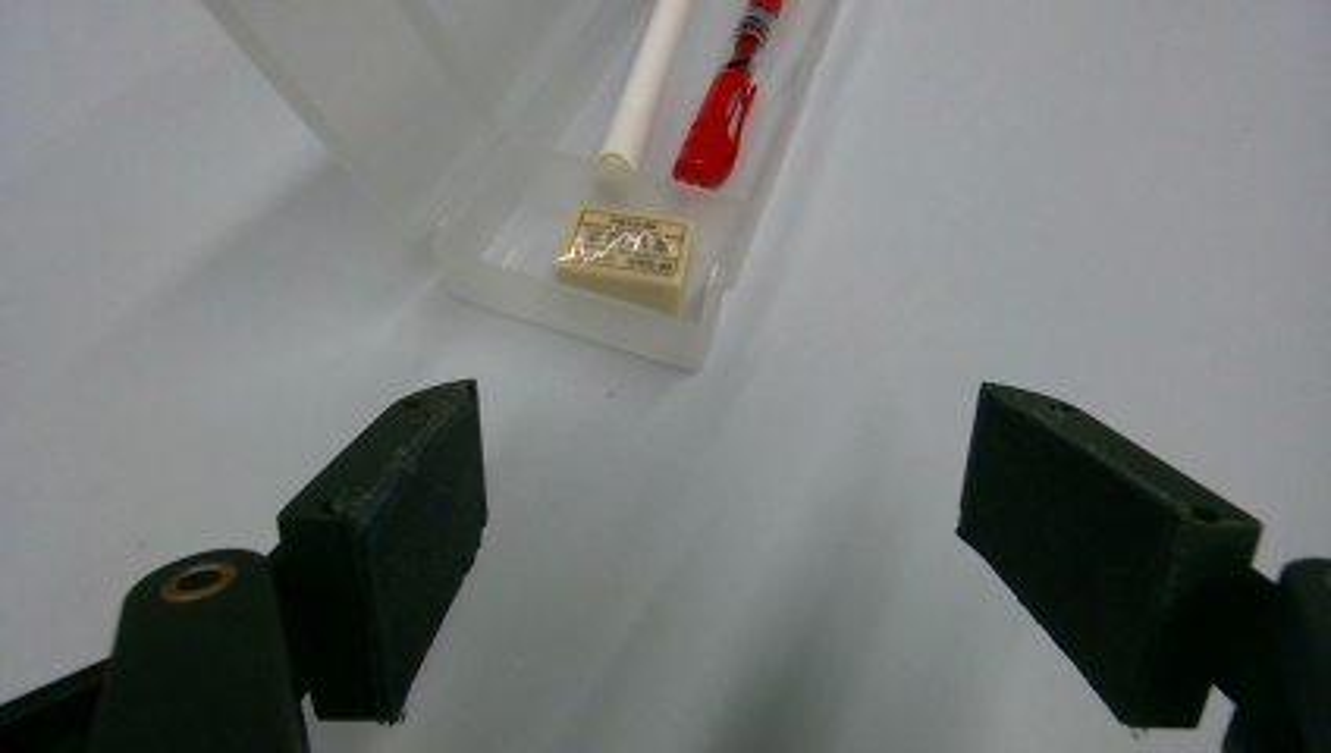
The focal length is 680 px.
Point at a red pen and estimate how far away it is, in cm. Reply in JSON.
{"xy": [707, 152], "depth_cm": 19.9}
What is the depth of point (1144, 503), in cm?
6.9
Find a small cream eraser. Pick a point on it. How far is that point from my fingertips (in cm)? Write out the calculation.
Where the fingertips would meet: pixel (723, 422), depth ≈ 11.4 cm
Small cream eraser: pixel (626, 249), depth ≈ 17.7 cm
Ahead = object depth − fingertip depth = 17.7 − 11.4 = 6.3 cm
Right of the fingertips ≈ -2.0 cm
Down from the fingertips ≈ -4.0 cm
Distance = √(ahead² + right² + down²) = √(6.3² + (-2.0)² + (-4.0)²) = 7.7 cm
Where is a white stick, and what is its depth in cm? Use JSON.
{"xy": [645, 86], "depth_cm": 21.4}
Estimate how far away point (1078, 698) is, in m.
0.134
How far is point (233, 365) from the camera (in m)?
0.170
